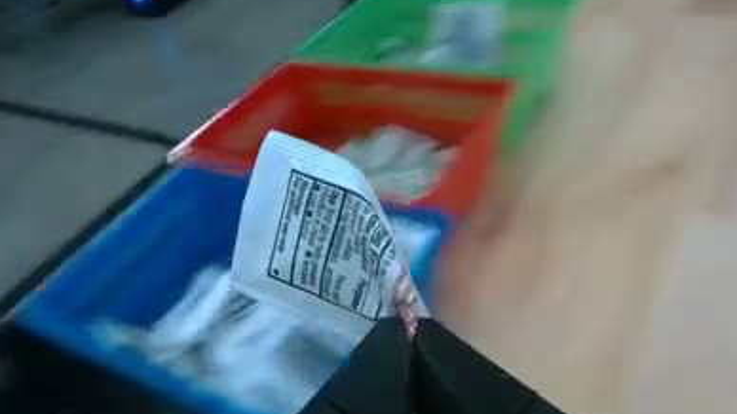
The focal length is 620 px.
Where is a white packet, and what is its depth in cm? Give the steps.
Location: (318, 263)
Edge pixels: (244, 202), (411, 280)
Apparent size = sqrt((411 - 244)^2 + (280 - 202)^2) = 184 px
Real size: about 3.7 cm
Depth = focal length * real size / apparent size = 620 * 3.7 / 184 = 12.5 cm
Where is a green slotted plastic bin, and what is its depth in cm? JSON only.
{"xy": [377, 35], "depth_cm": 44.9}
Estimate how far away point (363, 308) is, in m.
0.12
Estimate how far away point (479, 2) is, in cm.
41.3
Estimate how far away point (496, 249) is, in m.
0.31
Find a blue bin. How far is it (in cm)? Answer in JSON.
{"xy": [124, 278], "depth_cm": 29.5}
